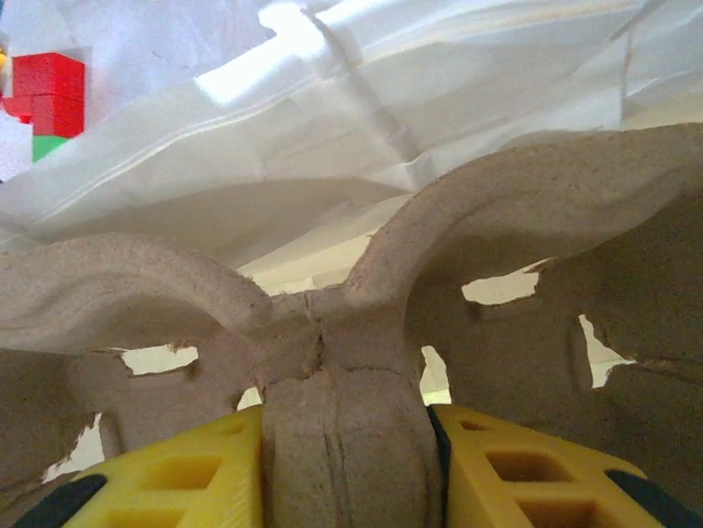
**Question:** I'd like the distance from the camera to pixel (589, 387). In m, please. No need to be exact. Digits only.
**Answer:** 0.11

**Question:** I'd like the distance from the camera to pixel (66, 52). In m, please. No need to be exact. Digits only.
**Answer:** 0.44

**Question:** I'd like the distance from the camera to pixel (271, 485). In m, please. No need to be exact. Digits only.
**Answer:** 0.07

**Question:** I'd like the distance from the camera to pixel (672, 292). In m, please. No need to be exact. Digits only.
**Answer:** 0.10

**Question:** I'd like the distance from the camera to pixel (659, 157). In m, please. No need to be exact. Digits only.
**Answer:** 0.07

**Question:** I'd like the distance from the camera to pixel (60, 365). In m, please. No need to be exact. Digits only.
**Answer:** 0.11

